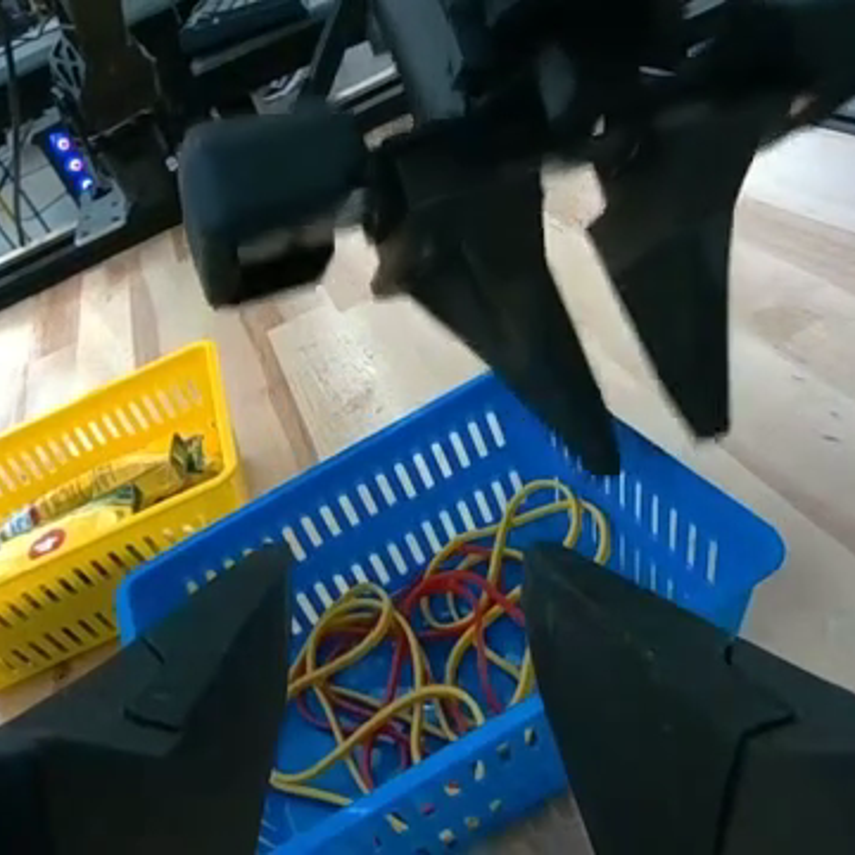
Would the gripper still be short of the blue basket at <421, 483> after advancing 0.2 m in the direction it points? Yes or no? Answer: No
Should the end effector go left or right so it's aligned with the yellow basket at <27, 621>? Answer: Left
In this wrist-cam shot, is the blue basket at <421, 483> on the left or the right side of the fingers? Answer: Right
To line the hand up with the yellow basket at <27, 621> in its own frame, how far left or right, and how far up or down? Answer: Left: 12.9 cm / down: 10.8 cm
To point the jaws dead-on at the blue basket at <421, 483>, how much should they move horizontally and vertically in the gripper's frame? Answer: Right: 1.6 cm / down: 4.8 cm
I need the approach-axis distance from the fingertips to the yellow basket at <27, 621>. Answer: Roughly 14.9 cm
